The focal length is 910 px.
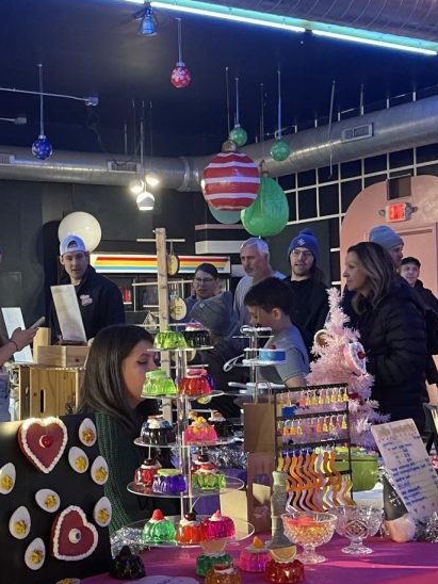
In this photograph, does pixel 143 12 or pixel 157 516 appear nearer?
pixel 157 516

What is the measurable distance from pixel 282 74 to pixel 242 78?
409mm

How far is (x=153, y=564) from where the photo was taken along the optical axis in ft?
6.11

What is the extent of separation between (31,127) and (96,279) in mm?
6115

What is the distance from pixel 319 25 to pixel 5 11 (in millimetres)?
2439

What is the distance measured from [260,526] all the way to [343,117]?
9769 millimetres

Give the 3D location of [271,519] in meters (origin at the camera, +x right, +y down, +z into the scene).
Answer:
(0.12, 0.51, 2.02)

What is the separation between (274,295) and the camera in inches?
134

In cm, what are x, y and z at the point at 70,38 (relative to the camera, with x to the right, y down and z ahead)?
(-128, -217, 782)

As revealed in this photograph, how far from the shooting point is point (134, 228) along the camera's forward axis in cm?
1329

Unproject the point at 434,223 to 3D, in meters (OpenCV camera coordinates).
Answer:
(2.47, -0.78, 10.71)

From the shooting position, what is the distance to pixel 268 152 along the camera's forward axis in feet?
36.9

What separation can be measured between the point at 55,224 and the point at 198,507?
10.7 m

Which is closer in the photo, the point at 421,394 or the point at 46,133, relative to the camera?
the point at 421,394

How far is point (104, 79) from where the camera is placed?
30.4 ft

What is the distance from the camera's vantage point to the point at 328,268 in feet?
40.6

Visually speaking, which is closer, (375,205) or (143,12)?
(143,12)

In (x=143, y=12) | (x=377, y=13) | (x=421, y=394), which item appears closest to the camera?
(x=421, y=394)

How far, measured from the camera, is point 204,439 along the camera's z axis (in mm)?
2070

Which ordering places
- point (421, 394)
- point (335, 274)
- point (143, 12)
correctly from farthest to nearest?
point (335, 274), point (143, 12), point (421, 394)

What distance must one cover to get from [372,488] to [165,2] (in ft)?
15.7

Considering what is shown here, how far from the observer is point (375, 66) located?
918 centimetres

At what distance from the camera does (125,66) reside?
8792mm
